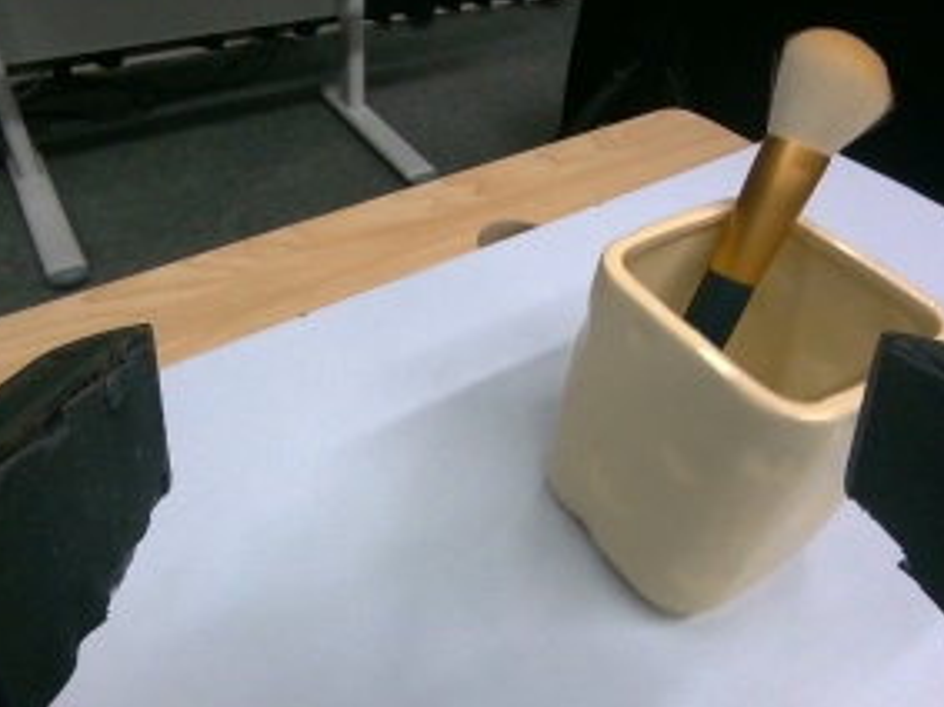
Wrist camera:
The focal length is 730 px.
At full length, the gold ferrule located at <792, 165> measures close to 4.5 cm.
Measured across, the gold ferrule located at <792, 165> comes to 1.9 cm.
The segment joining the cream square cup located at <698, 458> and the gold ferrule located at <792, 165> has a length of 9.6 cm.
